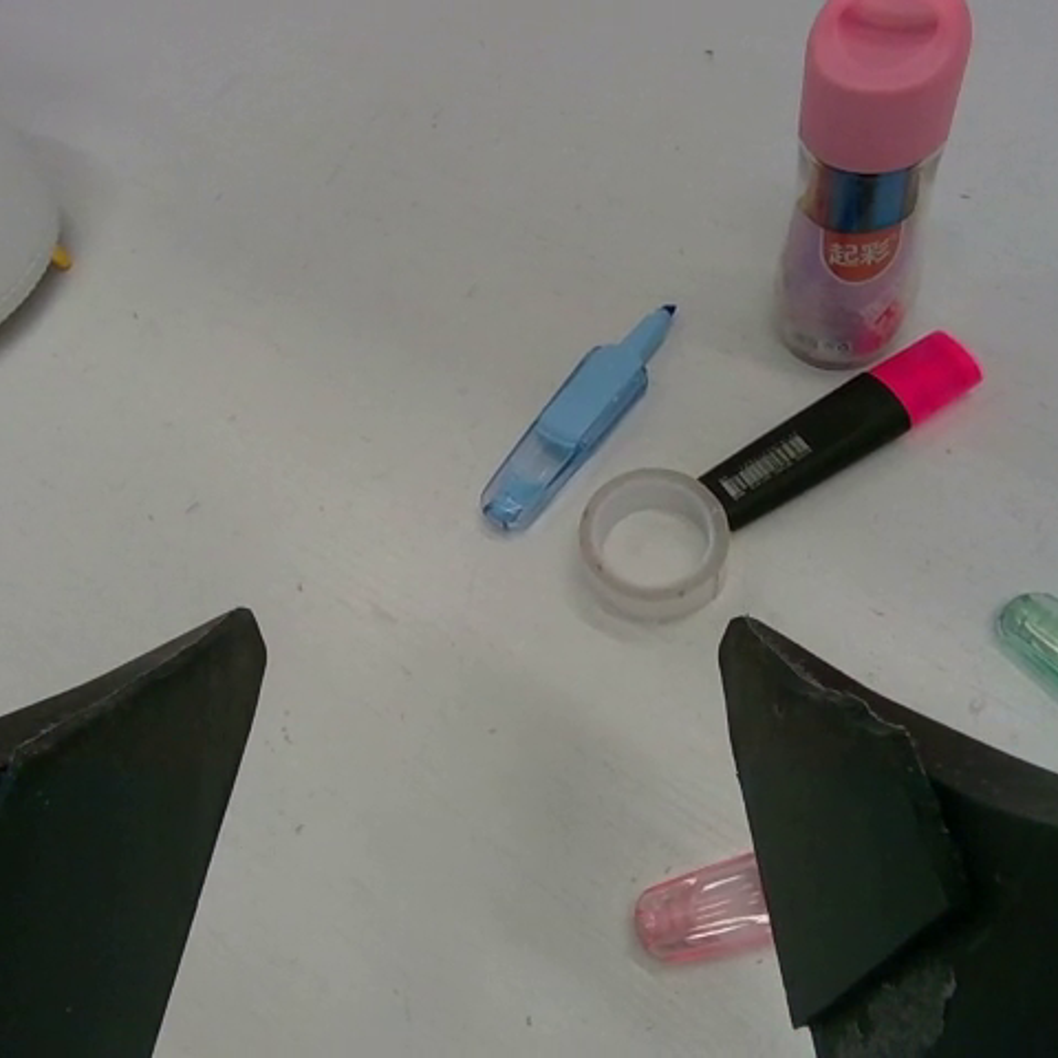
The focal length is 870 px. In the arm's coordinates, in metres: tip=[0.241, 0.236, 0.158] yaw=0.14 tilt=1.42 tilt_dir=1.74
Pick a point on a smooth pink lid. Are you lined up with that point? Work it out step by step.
Smooth pink lid: pixel (884, 65)
Going straight down, the gripper lands at: (596, 819)
Gap right in the image ≈ 0.097 m
Gap up in the image ≈ 0.159 m
Image right, in the arm's axes = (cos(yaw), sin(yaw)) = (cos(0.14), sin(0.14)) = (0.990, 0.140)
Image up, in the arm's axes = (-sin(yaw), cos(yaw)) = (-0.140, 0.990)
Move = gap right · image right + gap up · image up = 0.097 · (0.990, 0.140) + 0.159 · (-0.140, 0.990) = (0.074, 0.171) m
New position = tip + move = (0.241, 0.236) + (0.074, 0.171) = (0.315, 0.407) m
Distance to move = √(0.074² + 0.171²) = 0.186 m
Lined up (within 0.02 m)? 0.186 ≥ 0.02, so no
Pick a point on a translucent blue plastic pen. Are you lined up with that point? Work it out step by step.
Translucent blue plastic pen: pixel (605, 384)
Going straight down, the gripper lands at: (596, 819)
Gap right in the image ≈ 0.011 m
Gap up in the image ≈ 0.157 m
Image right, in the arm's axes = (cos(yaw), sin(yaw)) = (cos(0.14), sin(0.14)) = (0.990, 0.140)
Image up, in the arm's axes = (-sin(yaw), cos(yaw)) = (-0.140, 0.990)
Move = gap right · image right + gap up · image up = 0.011 · (0.990, 0.140) + 0.157 · (-0.140, 0.990) = (-0.011, 0.157) m
New position = tip + move = (0.241, 0.236) + (-0.011, 0.157) = (0.230, 0.393) m
Distance to move = √((-0.011)² + 0.157²) = 0.157 m
Lined up (within 0.02 m)? 0.157 ≥ 0.02, so no
